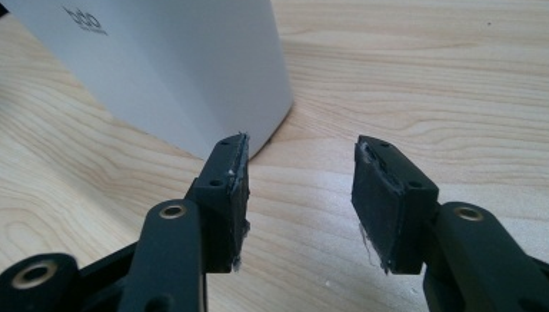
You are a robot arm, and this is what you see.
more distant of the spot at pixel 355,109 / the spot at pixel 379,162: the spot at pixel 355,109
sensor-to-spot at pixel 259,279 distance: 0.14 meters
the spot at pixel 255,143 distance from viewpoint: 0.17 meters
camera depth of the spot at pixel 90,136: 0.23 meters
